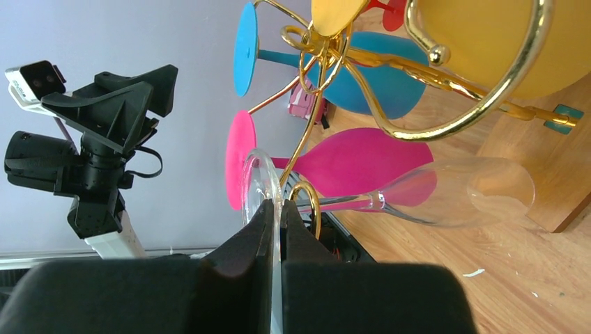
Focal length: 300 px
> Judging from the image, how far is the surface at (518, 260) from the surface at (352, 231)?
0.329 metres
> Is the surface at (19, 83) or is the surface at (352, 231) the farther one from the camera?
The surface at (352, 231)
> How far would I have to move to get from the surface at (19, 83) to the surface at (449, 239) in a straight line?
0.587 metres
